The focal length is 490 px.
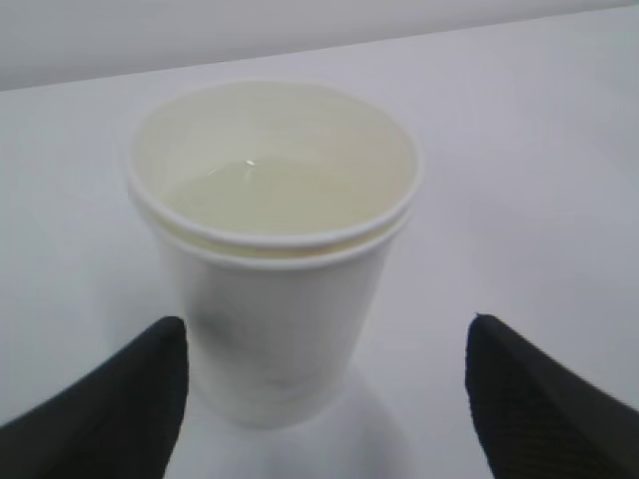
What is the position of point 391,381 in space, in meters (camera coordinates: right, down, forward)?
(0.023, 0.050, 0.156)

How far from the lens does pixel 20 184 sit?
225 mm

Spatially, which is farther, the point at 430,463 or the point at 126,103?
the point at 126,103

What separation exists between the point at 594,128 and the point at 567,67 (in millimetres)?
117

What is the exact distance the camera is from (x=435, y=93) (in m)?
0.351

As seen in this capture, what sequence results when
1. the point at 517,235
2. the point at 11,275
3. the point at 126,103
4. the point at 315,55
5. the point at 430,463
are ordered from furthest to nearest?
the point at 315,55 > the point at 126,103 > the point at 517,235 > the point at 11,275 > the point at 430,463

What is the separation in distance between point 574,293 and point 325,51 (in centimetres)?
28.6

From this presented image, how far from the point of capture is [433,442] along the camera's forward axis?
0.142 metres

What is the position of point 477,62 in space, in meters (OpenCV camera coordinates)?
(0.130, -0.133, 0.407)

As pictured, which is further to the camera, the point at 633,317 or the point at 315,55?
the point at 315,55

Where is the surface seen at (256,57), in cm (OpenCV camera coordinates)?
(-5.2, -13.7, 40.7)

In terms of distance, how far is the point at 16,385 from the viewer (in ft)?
0.481

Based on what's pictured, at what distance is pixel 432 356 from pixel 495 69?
305 millimetres

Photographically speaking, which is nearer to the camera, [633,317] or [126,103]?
[633,317]

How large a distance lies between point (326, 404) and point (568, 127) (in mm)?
260

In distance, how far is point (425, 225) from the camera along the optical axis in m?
0.222

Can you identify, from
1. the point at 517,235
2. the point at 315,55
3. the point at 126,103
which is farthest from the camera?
the point at 315,55

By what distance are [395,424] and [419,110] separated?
0.229m

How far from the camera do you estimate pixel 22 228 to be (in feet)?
0.660

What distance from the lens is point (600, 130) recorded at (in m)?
0.318

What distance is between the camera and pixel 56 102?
0.297 metres

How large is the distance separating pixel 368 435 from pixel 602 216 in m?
0.168

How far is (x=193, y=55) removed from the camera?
1.252ft
